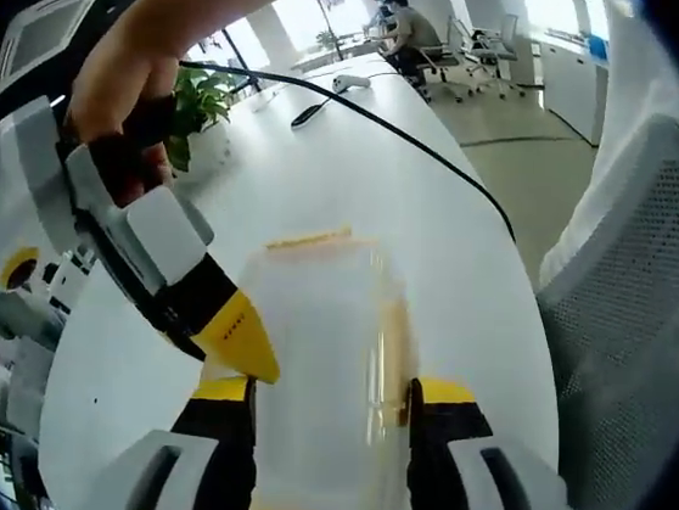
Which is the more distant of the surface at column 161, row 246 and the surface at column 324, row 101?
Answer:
Probably the surface at column 324, row 101.
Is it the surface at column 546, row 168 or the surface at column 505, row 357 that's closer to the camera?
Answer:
Pretty sure it's the surface at column 505, row 357.
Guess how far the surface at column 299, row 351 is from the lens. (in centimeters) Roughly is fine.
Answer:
Somewhere near 21 centimetres.
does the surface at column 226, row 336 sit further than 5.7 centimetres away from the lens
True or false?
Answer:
True
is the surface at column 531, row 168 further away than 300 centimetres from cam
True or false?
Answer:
False
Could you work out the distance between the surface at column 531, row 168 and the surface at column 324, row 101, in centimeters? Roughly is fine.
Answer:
About 153 centimetres apart.
